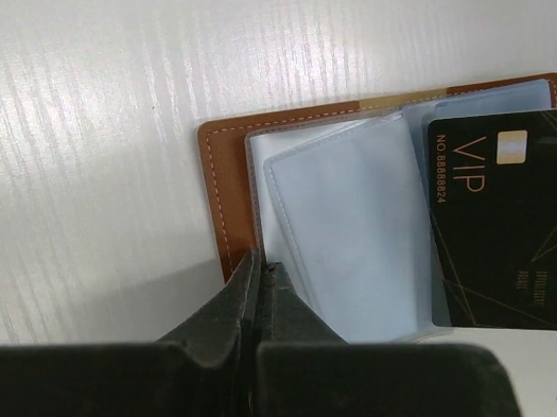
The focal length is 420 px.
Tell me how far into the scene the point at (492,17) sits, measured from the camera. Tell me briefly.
The camera is separated from the point at (492,17) by 17.0 centimeters.
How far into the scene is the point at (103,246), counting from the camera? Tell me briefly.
The distance from the camera to the point at (103,246) is 13.8 centimeters.
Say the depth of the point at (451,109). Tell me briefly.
The estimated depth of the point at (451,109) from the camera is 15.2 centimeters.
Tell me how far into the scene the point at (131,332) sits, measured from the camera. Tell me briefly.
From the lens, the point at (131,332) is about 14.4 centimeters away.
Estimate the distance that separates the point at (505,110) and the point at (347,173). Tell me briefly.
From the point at (505,110) to the point at (347,173) it is 6.8 centimeters.
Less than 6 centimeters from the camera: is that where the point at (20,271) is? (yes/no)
No
